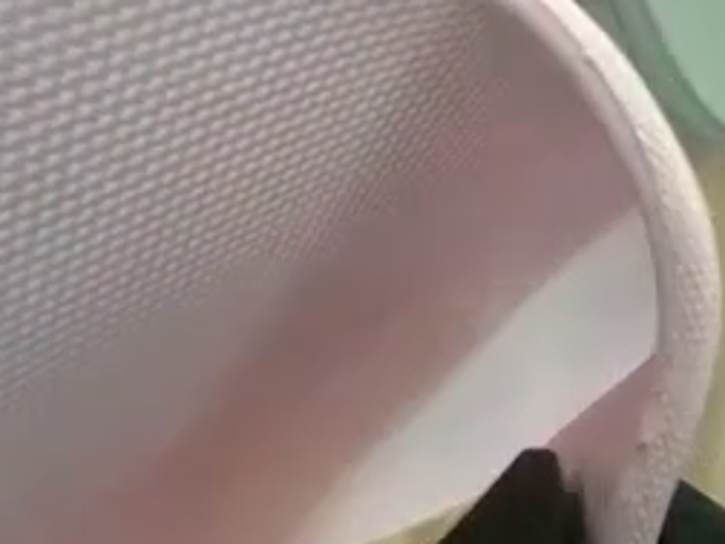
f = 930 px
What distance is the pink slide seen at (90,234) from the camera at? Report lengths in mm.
Depth: 123 millimetres.

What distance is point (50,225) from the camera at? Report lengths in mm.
Depth: 120 millimetres.

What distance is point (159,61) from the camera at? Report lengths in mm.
Depth: 115 millimetres.

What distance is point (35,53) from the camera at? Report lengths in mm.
Depth: 111 millimetres.

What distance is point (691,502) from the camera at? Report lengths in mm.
Depth: 84 millimetres.

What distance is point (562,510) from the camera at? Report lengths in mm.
Depth: 86 millimetres.

